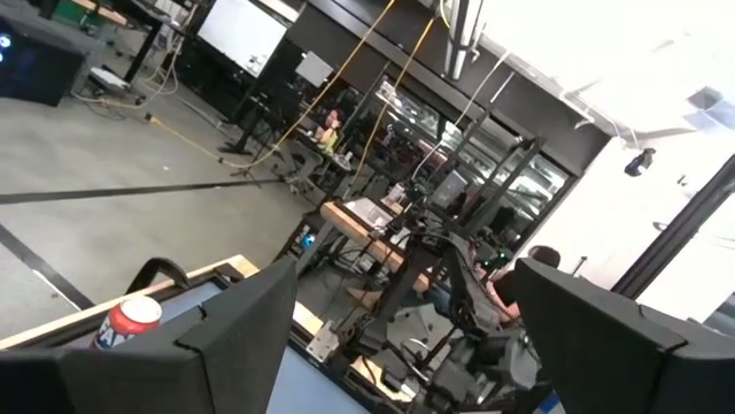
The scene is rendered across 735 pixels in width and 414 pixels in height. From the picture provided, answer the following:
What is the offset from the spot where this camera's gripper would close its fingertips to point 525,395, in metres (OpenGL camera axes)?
(0.304, -0.358, -0.641)

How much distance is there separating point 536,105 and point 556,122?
0.30 metres

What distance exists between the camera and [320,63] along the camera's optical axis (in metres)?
4.06

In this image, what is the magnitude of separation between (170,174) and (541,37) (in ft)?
12.21

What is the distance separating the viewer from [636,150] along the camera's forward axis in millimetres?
4097

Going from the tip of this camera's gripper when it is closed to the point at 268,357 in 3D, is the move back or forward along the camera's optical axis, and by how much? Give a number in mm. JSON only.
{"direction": "back", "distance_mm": 24}

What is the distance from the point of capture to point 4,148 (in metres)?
2.09

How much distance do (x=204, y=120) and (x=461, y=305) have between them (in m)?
5.10

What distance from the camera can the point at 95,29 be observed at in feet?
9.90

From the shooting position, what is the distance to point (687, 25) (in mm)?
2660

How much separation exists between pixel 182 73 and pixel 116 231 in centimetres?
327.0

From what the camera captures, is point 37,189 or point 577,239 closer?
point 37,189

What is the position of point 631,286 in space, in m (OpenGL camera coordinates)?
(0.521, -0.154, -0.738)

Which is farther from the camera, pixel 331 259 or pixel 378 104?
pixel 378 104

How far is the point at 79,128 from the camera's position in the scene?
280.3 cm

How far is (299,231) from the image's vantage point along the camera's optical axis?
2.83 metres

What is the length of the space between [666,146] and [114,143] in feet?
17.34

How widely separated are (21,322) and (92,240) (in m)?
0.64

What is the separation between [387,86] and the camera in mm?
4023

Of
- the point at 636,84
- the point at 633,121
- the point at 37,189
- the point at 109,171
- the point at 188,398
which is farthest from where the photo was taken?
the point at 633,121

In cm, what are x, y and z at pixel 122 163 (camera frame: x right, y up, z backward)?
(-186.0, 34.5, -274.6)

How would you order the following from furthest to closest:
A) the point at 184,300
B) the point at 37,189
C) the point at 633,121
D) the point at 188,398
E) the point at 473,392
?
the point at 633,121 > the point at 37,189 > the point at 184,300 > the point at 473,392 > the point at 188,398

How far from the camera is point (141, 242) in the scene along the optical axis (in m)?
2.17

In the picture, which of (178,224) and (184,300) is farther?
(178,224)

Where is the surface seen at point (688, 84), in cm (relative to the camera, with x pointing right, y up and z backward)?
(269.0, 106.4, -311.5)

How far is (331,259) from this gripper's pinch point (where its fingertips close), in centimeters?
296.8

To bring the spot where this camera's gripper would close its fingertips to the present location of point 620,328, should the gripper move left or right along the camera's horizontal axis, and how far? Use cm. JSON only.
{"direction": "right", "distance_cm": 3.5}
